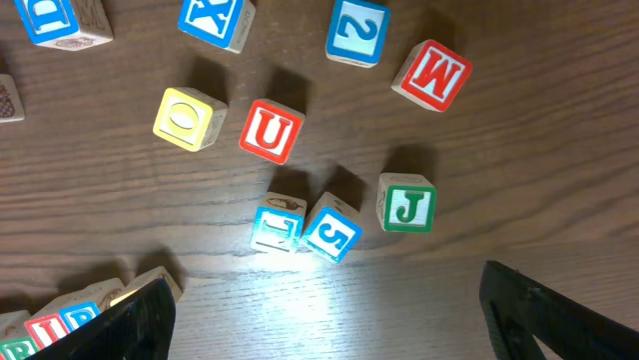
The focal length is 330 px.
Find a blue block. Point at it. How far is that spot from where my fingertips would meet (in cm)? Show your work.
Where the fingertips would meet: at (315, 297), depth: about 9.5 cm
Blue block: at (331, 234), depth: about 20.5 cm
Ahead = object depth - fingertip depth = 20.5 - 9.5 = 11.0 cm
Right of the fingertips: about 1.0 cm
Down from the fingertips: about 0.0 cm
Distance = sqrt(ahead^2 + right^2 + down^2) = sqrt(11.0^2 + 1.0^2 + 0.0^2) = 11.0 cm
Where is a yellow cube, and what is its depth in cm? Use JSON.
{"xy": [192, 114], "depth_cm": 18.9}
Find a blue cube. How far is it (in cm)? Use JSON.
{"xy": [218, 23], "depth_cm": 17.5}
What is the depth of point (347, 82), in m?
0.21
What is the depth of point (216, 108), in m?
0.20
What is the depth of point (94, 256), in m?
0.25
